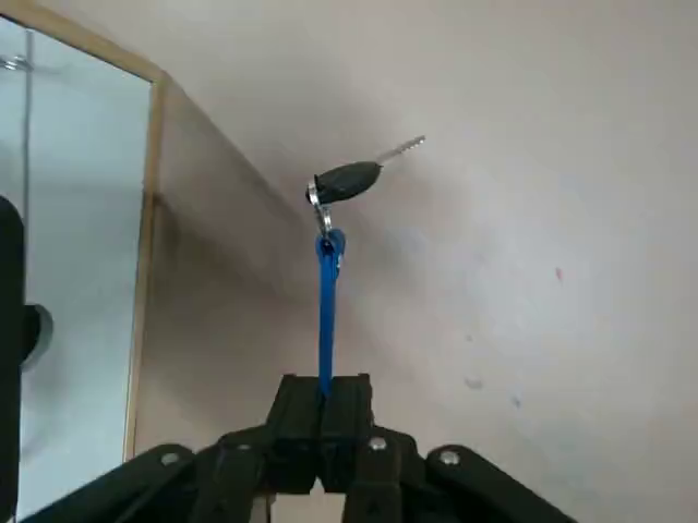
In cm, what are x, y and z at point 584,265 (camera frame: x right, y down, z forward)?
(16.3, -0.1, 29.6)

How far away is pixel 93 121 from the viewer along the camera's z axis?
0.249m

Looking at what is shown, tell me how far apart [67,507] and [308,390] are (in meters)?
0.068

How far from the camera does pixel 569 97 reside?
0.916 feet

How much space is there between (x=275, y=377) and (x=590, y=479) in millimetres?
257

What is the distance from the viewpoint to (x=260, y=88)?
0.997 ft

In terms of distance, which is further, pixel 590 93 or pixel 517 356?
pixel 517 356

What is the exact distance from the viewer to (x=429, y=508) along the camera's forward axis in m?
0.092

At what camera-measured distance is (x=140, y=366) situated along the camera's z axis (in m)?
0.354

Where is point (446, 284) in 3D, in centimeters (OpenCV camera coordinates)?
(6.9, 1.4, 31.1)

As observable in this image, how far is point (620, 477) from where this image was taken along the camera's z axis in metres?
0.318

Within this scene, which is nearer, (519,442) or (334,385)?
(334,385)

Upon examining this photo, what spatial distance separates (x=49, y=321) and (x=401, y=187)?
23.8 cm

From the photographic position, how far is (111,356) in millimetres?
313

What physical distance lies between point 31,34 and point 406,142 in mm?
216

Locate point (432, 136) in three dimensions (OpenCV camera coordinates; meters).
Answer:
(0.056, -0.091, 0.295)

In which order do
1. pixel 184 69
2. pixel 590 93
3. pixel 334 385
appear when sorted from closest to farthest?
1. pixel 334 385
2. pixel 590 93
3. pixel 184 69

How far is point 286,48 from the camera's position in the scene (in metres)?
0.297

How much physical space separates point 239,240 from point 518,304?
21.4cm

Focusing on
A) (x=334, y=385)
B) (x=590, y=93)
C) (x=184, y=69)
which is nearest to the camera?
(x=334, y=385)

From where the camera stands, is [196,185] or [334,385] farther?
[196,185]

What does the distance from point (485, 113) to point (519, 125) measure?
0.080ft

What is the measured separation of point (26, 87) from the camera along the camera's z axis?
20.2cm
